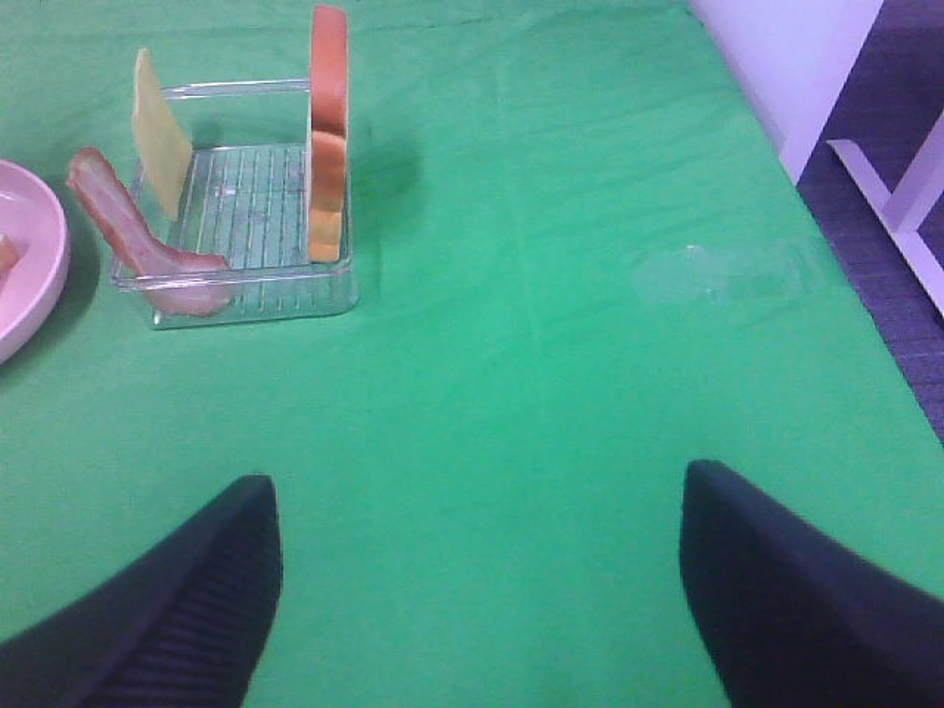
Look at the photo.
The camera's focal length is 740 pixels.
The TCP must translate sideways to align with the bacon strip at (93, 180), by 0.197 m left.
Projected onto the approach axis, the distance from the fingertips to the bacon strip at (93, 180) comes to 0.304 m.
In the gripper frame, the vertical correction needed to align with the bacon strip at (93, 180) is 0.004 m up.
